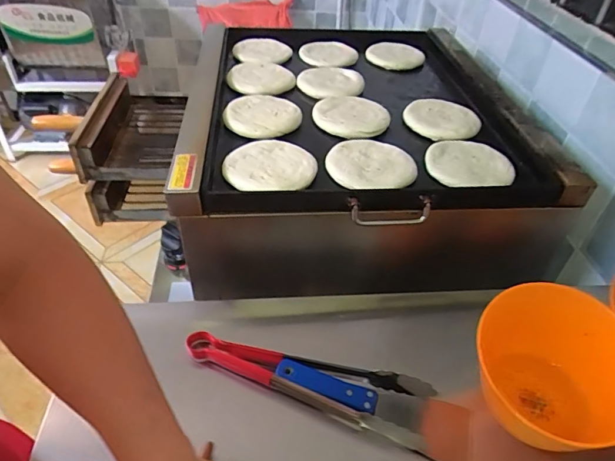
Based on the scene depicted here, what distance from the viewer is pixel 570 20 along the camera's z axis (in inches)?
39.77

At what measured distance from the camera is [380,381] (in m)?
0.516

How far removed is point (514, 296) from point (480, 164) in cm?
24.8

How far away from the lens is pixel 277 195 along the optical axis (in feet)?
1.872

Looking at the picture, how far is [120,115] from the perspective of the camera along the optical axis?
0.861 meters

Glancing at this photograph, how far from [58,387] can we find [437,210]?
47.9 cm

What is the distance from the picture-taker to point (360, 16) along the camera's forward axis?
2.065 metres

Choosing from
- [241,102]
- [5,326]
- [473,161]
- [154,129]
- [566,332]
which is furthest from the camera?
[154,129]

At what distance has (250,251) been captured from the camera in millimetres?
623

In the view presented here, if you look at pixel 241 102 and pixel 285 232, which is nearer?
pixel 285 232

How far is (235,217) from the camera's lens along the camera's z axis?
0.587 meters

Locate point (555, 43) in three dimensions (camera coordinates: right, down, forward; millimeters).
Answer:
(513, -386, 916)

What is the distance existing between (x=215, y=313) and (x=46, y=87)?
185.3 centimetres

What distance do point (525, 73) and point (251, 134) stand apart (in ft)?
2.446

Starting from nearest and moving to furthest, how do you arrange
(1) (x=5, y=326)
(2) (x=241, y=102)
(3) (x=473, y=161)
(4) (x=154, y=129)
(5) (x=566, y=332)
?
(1) (x=5, y=326)
(5) (x=566, y=332)
(3) (x=473, y=161)
(2) (x=241, y=102)
(4) (x=154, y=129)

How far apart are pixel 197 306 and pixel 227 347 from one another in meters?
0.107

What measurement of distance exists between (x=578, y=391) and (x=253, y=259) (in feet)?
1.390

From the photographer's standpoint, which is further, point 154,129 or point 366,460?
point 154,129

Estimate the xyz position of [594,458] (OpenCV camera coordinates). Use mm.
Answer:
(324, 257, 501)

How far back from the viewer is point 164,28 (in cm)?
203.6

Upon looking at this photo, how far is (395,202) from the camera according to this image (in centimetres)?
59.8

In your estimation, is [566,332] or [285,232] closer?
[566,332]

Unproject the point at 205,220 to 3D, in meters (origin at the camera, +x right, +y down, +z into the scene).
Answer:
(-0.136, -0.014, 0.591)
